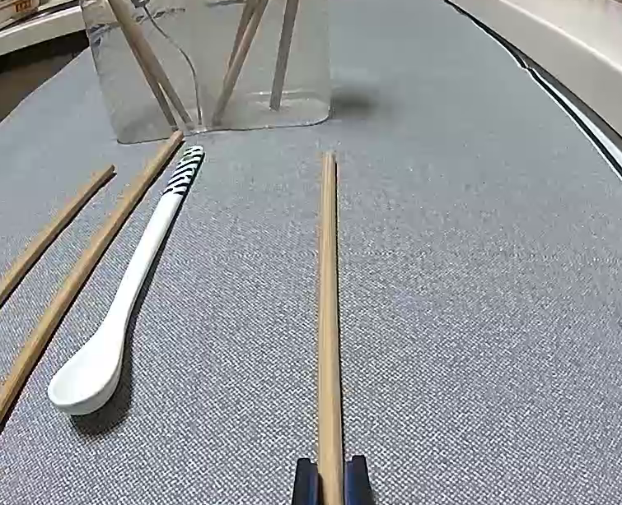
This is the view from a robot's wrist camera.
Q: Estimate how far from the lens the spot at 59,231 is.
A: 23.8 centimetres
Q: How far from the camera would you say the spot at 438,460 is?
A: 12.6 centimetres
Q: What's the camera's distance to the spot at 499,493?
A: 11.6 centimetres
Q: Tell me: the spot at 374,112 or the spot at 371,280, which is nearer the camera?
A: the spot at 371,280
